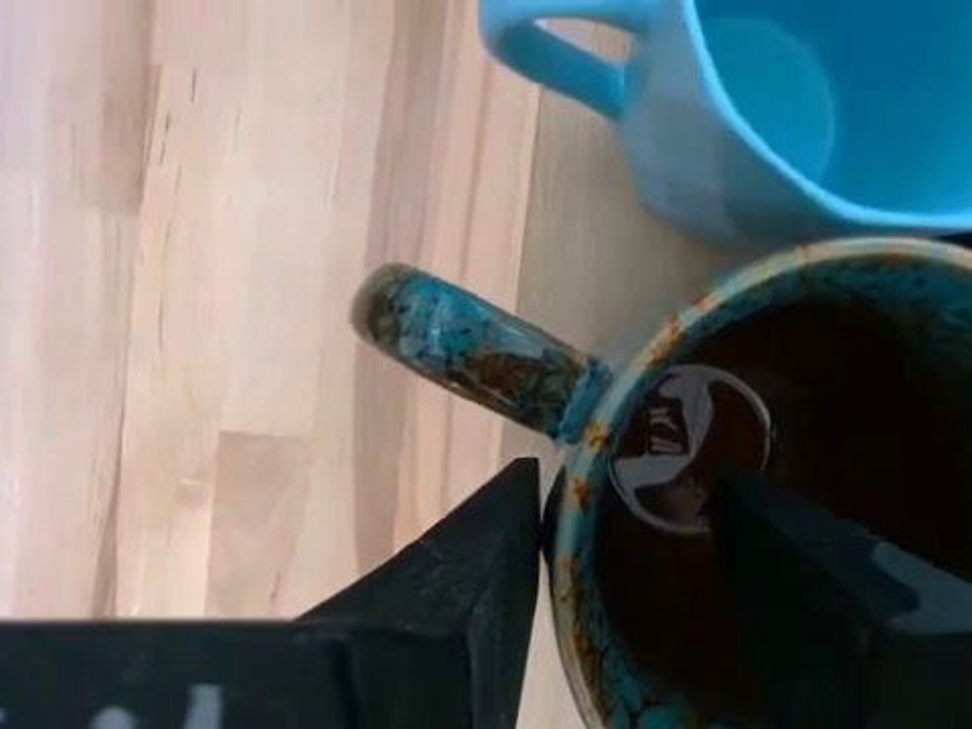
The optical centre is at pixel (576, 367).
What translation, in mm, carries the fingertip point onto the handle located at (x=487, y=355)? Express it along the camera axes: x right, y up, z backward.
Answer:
(-23, 21, 7)
